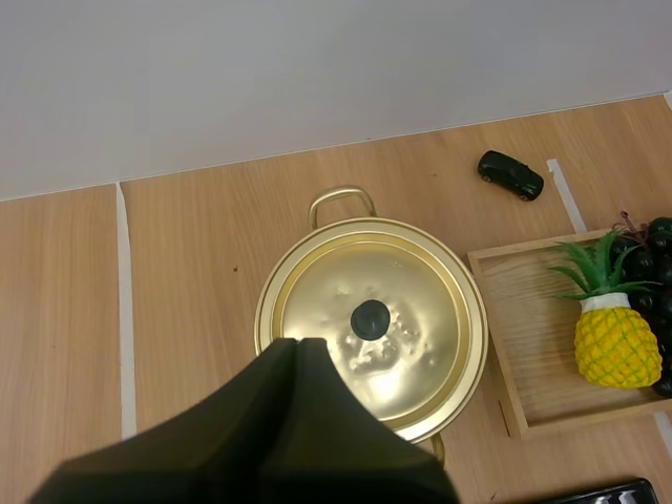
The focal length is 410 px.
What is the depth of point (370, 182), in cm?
42.4
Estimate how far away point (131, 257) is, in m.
0.395
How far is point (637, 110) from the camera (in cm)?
45.7
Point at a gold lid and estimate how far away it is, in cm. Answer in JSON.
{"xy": [412, 315], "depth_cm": 30.4}
